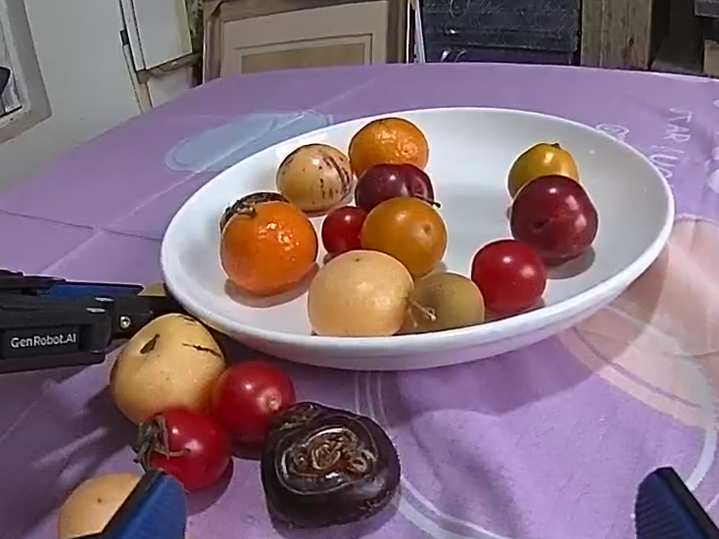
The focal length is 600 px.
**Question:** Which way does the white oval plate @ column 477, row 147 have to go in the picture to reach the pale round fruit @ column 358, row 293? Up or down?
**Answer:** down

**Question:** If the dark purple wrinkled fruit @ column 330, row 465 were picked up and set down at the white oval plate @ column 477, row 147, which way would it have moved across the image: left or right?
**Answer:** right

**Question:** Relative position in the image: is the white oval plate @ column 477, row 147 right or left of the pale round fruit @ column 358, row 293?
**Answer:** right

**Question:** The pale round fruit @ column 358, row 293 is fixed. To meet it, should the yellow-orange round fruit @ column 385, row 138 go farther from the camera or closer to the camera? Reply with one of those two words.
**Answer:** closer

